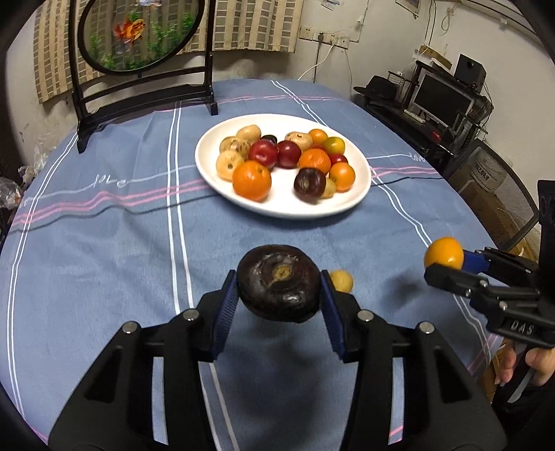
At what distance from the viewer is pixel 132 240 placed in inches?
7.44

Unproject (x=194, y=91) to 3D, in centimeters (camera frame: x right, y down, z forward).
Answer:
(-20.3, -31.4, 42.2)

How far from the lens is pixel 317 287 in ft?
0.35

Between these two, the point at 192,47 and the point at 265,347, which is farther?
the point at 192,47

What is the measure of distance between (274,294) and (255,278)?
0.041ft

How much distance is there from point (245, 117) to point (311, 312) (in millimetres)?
348

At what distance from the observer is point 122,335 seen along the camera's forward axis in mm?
56

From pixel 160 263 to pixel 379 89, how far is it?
4.503 ft

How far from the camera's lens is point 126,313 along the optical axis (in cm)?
14.9

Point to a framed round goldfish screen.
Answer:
(138,31)

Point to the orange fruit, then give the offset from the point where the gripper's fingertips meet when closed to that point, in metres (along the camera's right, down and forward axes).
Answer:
(444, 252), offset (0.127, -0.011, -0.006)

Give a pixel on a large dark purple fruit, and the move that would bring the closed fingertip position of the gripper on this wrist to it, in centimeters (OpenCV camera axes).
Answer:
(279, 281), offset (0.1, -0.5, -2.8)

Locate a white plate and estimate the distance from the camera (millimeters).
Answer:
[211,166], 271 millimeters

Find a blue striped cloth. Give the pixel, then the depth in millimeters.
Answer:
(103, 242), 182 millimeters

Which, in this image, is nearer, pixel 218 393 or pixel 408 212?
pixel 218 393

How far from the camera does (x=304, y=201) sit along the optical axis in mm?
268

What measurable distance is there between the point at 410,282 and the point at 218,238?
0.748ft

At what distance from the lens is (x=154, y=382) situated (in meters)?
0.12

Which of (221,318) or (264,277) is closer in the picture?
(221,318)

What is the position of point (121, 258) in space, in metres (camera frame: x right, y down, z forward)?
(-0.162, 0.039, 0.176)

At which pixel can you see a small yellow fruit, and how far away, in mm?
(342, 279), 186 mm

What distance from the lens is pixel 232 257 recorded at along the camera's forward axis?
212mm

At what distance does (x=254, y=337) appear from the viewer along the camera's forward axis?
16.1 centimetres
